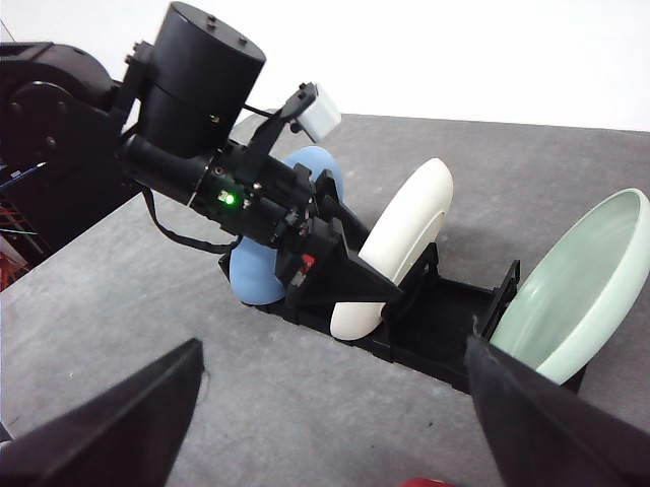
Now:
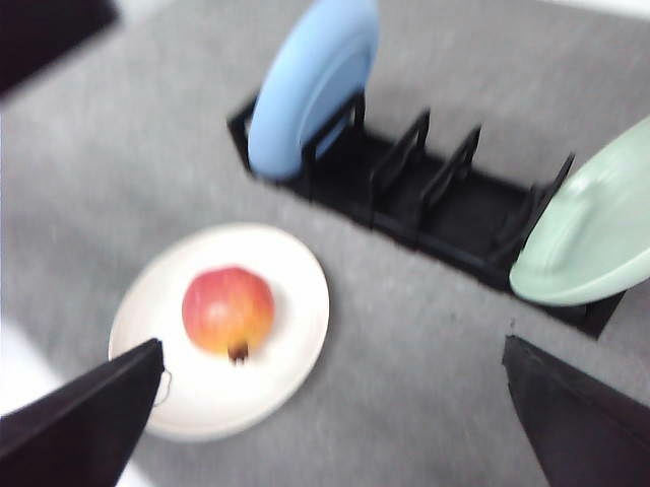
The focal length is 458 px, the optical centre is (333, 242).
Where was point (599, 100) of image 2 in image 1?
[554, 205]
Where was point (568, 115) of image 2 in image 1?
[526, 221]
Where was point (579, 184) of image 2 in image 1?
[533, 283]
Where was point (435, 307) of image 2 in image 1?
[412, 416]
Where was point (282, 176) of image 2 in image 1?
[268, 301]
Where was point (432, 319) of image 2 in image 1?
[410, 428]
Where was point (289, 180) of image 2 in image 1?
[277, 304]
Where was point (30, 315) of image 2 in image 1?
hidden
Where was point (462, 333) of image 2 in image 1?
[439, 440]
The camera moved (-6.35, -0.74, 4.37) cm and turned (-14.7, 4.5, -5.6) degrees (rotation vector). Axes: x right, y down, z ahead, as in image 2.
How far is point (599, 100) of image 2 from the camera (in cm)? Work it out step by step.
In image 1: (554, 205)
Lens distortion: small
With the camera's turn undone = (554, 205) rotated by (14.7, -4.5, 5.6) degrees = (529, 106)
Shift in x = 529 − 599 = -70 px
Pixels from centre = 529 − 333 = 196 px
Depth = (focal length × move right − pixels from centre × move ahead) ÷ shift = (458 × (-6.35) − 196 × 4.37) ÷ (-70) = (-2908.3 − 856.52) ÷ (-70) = -3764.82 ÷ (-70) = 53.8 cm
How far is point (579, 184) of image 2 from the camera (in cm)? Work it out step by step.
In image 1: (533, 283)
Lens distortion: small
With the camera's turn undone = (533, 283) rotated by (14.7, -4.5, 5.6) degrees = (493, 183)
Shift in x = 493 − 579 = -86 px
Pixels from centre = 493 − 333 = 160 px
Depth = (focal length × move right − pixels from centre × move ahead) ÷ shift = (458 × (-6.35) − 160 × 4.37) ÷ (-86) = (-2908.3 − 699.2) ÷ (-86) = -3607.5 ÷ (-86) = 41.9 cm
